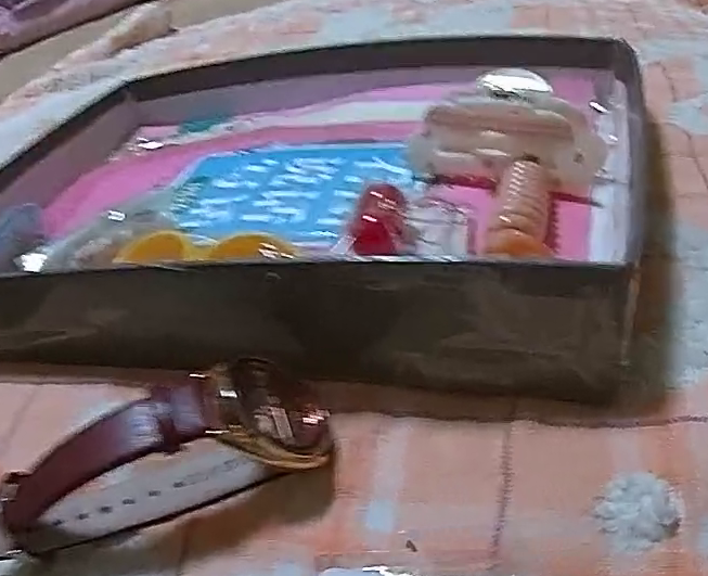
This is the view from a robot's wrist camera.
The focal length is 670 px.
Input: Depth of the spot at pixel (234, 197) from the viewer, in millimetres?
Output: 284
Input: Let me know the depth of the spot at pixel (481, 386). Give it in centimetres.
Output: 16.5
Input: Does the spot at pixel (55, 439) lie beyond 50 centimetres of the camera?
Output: No
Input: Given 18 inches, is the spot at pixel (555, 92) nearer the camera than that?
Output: Yes
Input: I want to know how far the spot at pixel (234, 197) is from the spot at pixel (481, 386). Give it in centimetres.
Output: 15.9
